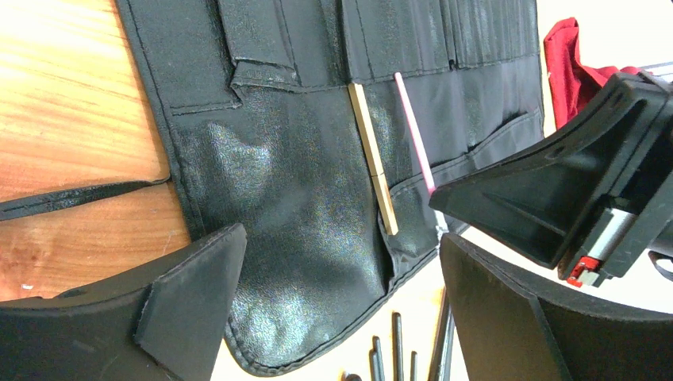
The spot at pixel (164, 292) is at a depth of 3 in.
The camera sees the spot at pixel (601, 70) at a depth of 21 in.
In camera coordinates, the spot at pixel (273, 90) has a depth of 6 in.
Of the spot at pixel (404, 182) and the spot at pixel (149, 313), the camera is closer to the spot at pixel (149, 313).
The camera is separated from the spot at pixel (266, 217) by 6 in.
